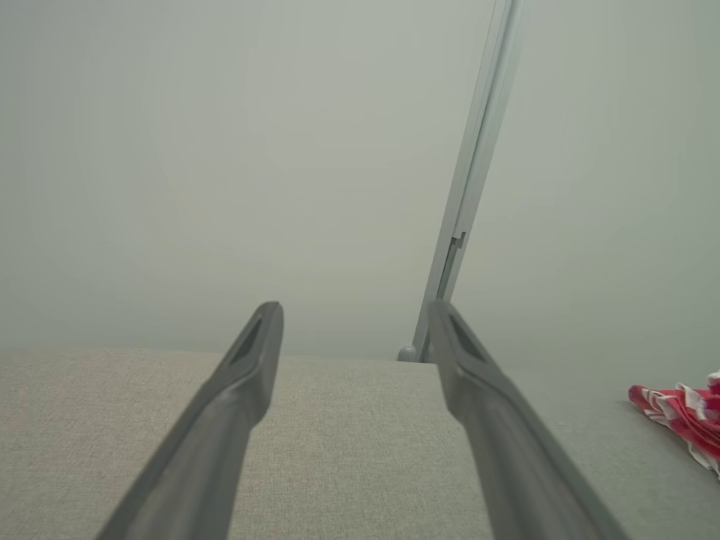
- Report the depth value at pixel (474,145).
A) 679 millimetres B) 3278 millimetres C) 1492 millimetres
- A
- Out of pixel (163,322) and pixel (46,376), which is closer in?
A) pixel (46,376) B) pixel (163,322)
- A
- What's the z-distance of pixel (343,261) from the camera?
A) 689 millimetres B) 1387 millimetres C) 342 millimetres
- A
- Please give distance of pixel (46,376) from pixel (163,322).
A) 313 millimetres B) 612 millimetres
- A
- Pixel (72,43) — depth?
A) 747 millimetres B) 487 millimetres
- B
